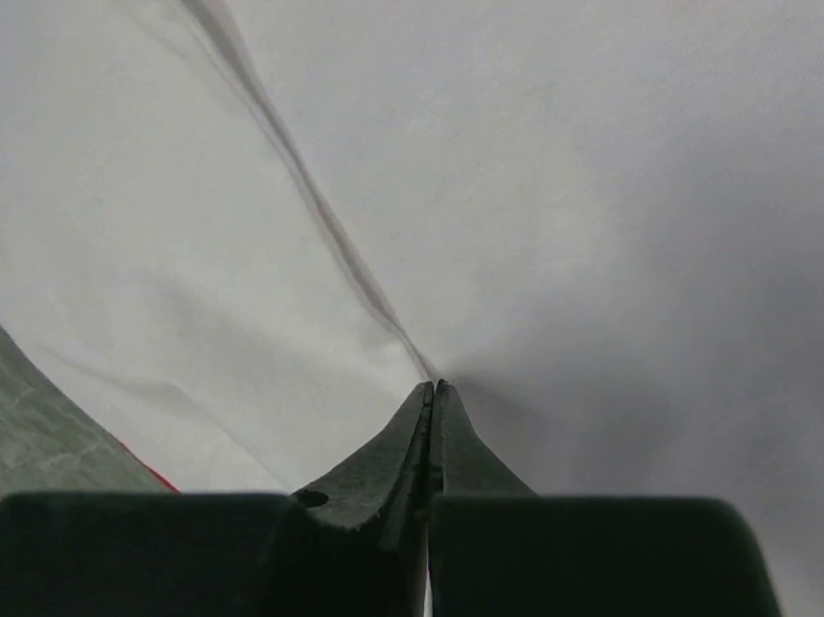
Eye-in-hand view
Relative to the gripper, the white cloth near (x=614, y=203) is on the right.
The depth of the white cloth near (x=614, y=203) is twelve centimetres.
